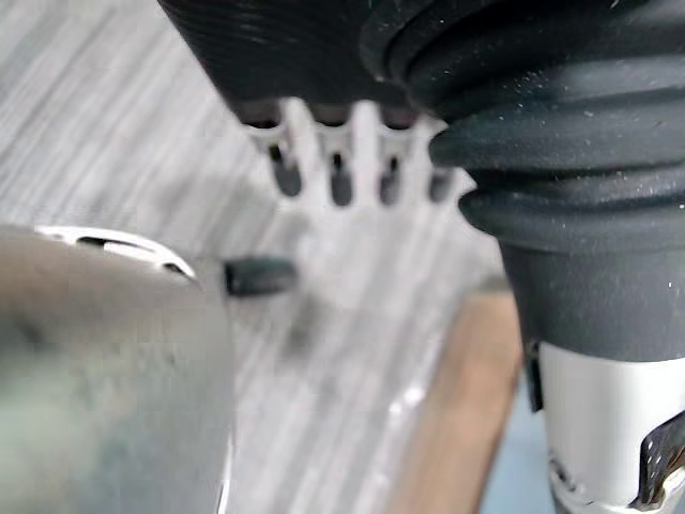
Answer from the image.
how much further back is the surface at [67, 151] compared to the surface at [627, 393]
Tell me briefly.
by 42.1 centimetres

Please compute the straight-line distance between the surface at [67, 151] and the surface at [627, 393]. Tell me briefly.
Somewhere around 68.0 centimetres.

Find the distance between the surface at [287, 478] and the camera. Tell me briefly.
That's 55.2 centimetres.

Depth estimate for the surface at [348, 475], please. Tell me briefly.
Its depth is about 58.4 centimetres.

